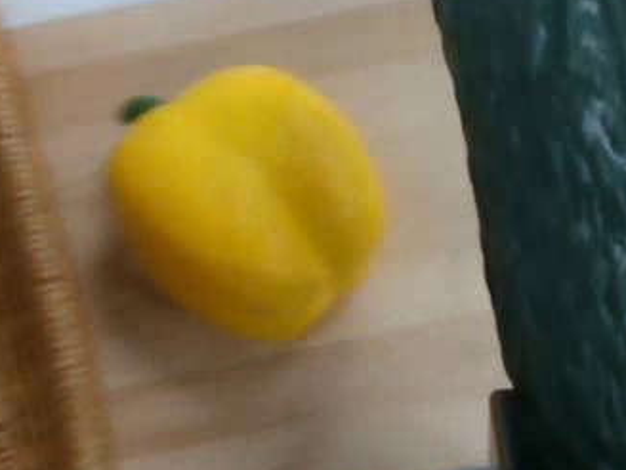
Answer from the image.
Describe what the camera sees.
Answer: A yellow pepper with a short green stem lies on a light wooden surface. A dark green cucumber fills the right side of the view, and the edge of something brown and woven, like a basket, is at the left. The pepper looks a little blurry.
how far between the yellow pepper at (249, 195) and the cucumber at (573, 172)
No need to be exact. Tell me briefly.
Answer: They're about 7in apart.
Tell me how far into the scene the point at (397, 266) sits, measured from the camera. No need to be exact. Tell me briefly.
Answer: I'd say 15in.
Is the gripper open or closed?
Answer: I can't tell, because the gripper's jaws aren't clearly visible in this view.
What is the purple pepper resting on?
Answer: The pepper is yellow, not purple, and it rests on a light wooden surface.
